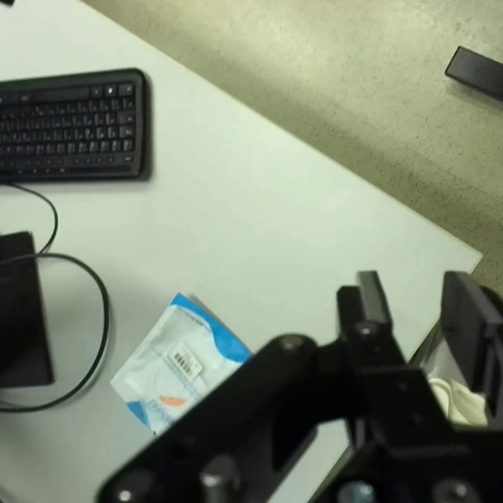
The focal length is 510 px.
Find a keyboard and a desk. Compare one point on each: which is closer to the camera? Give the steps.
Keyboard: at (29, 129), depth ≈ 77.9 cm
Desk: at (264, 209), depth ≈ 68.3 cm
Comparison: 68.3 < 77.9
Closer to the camera: desk
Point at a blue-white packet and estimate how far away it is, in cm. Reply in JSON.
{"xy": [179, 364], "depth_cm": 72.6}
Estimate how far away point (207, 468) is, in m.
0.083
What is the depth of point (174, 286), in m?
0.730
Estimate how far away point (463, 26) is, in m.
1.313
